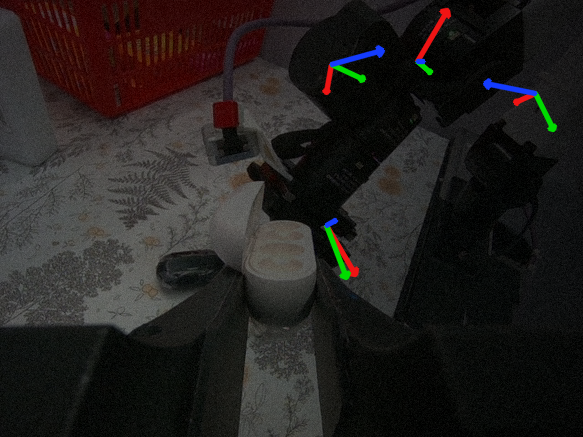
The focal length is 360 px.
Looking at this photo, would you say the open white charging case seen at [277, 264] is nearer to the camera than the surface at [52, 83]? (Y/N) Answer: Y
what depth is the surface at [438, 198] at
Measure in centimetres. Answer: 55.1
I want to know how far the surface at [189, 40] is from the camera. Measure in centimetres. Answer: 55.7
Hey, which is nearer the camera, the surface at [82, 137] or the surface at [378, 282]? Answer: surface at [378, 282]
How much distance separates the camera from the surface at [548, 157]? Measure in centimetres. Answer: 39.7
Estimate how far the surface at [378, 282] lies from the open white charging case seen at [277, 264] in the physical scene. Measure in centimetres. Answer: 32.2
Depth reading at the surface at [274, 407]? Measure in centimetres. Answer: 29.9
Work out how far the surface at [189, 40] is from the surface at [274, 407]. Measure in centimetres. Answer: 53.0
